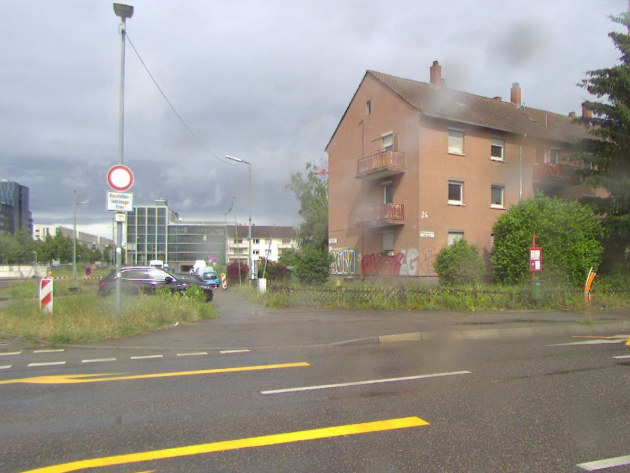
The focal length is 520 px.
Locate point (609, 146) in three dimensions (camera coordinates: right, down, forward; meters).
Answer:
(16.34, -4.75, 29.23)

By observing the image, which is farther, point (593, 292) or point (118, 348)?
point (593, 292)

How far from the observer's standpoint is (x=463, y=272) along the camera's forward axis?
81.0 ft

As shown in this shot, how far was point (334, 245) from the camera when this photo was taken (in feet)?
116

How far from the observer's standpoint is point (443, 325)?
10.9 meters

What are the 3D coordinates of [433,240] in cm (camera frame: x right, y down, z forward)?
(652, 23, 2874)

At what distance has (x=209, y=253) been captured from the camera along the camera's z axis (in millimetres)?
73584

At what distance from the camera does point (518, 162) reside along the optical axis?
1273 inches

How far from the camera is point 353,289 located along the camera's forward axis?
741 inches

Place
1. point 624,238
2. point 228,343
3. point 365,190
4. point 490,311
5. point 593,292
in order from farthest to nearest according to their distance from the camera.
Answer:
point 365,190, point 624,238, point 593,292, point 490,311, point 228,343

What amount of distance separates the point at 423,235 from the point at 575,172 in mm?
9875

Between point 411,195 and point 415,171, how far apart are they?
1.25 meters

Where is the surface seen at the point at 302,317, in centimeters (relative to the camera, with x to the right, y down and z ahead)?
(-31, 194, 1290)

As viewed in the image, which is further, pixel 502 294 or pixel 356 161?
pixel 356 161

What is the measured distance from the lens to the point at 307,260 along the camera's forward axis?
2826 centimetres

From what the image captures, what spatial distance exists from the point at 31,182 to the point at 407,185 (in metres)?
20.8

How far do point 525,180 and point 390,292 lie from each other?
1857cm

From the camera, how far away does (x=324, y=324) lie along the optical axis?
1165cm

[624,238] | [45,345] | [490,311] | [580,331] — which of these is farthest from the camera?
[624,238]

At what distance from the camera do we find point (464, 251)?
2468cm

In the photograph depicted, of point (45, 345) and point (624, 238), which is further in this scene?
point (624, 238)

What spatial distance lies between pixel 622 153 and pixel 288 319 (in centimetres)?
2480

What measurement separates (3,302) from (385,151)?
2023 centimetres
